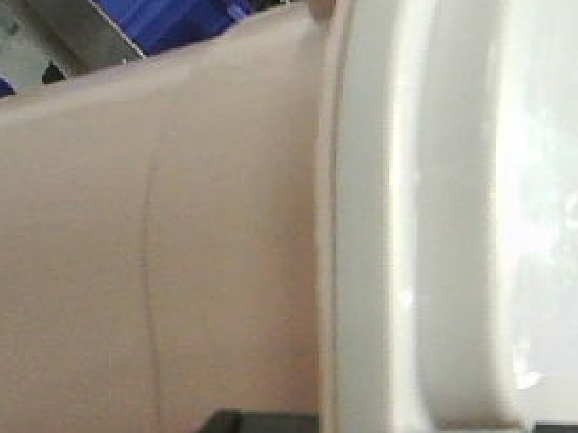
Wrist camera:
How far away from the viewer does the white bin near <74, 299> sit?
A: 6 in
B: 3 in

A: 6 in

Does the surface at <133, 368> appear closer to the camera than the surface at <347, 236> in this picture?
A: No
B: Yes

A: No

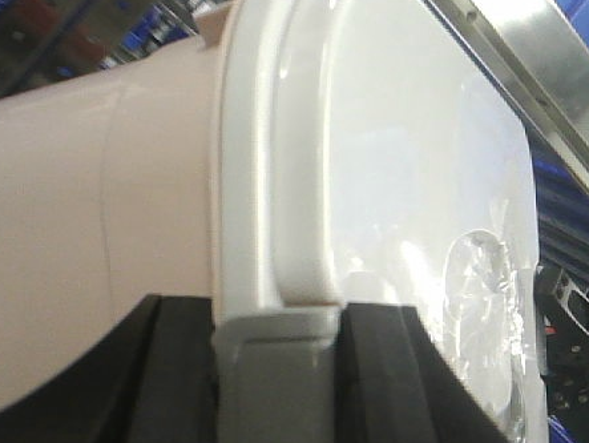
How far away from the viewer does the white bin near <55, 250> sit?
A: 6 in
B: 10 in

A: 6 in

Does the grey latch near <277, 423> appear closer to the camera than the flat white lid near <386, 144> in this picture?
A: Yes
B: No

A: Yes

